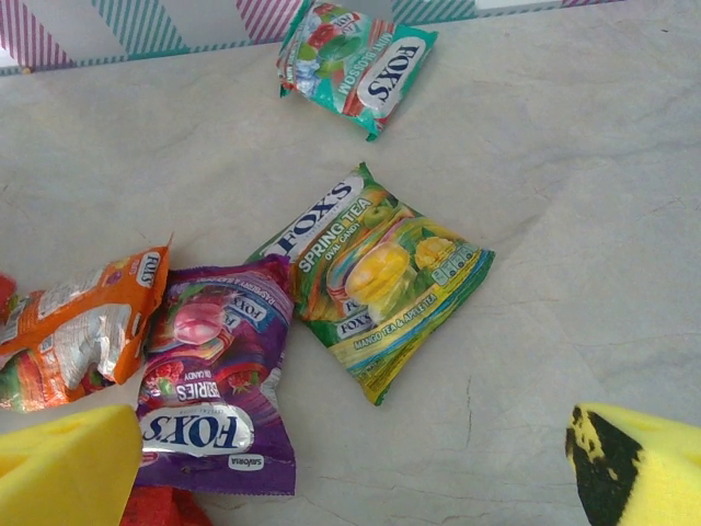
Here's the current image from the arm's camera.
Prompt: Which way would you flick the teal snack pouch at (354, 63), right or left from the camera's view, to widen its gap to the orange pouch at (71, 336)?
A. left
B. right
Response: B. right

Prompt: If a vertical line swept across the image from right to left, which would it hit last: the teal snack pouch at (354, 63) or the orange pouch at (71, 336)?
A. the orange pouch
B. the teal snack pouch
Response: A. the orange pouch

Prompt: Which side of the gripper, from the camera's view, would an incorrect description put the purple pouch at (213, 430) on, left or right?
A. right
B. left
Response: A. right

Prompt: With respect to the purple pouch at (213, 430), does a leftward slide of the gripper in the camera image move it away from it or toward it?
A. toward it
B. away from it
Response: A. toward it

